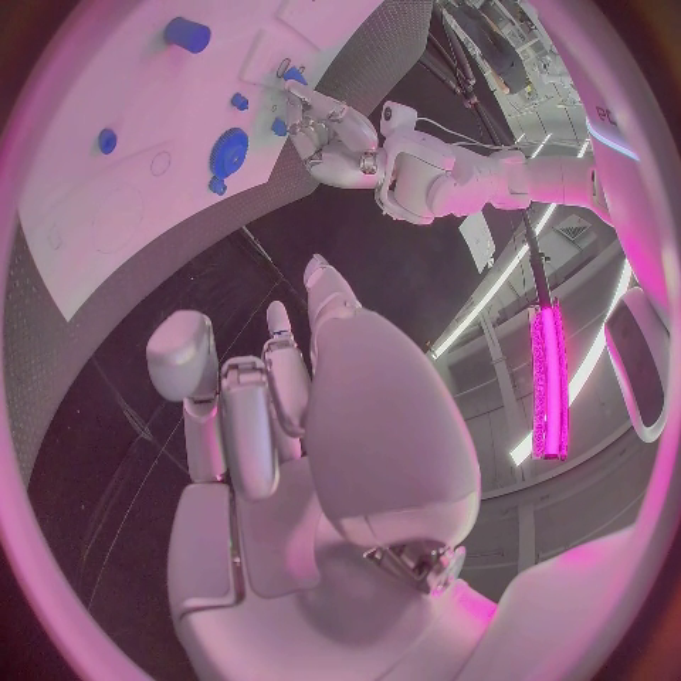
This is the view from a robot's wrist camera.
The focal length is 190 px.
Query: Find the depth of the point at 495,412. (Unit: m)
Result: About 2.16 metres.
Query: Find the depth of the point at 466,393. (Unit: m)
Result: About 2.53 metres.
Query: Find the depth of the point at 429,305. (Unit: m)
Result: About 1.11 metres.
Query: Find the depth of the point at 460,305. (Unit: m)
Result: About 1.10 metres.
Query: Find the depth of the point at 488,397. (Unit: m)
Result: About 2.26 metres.
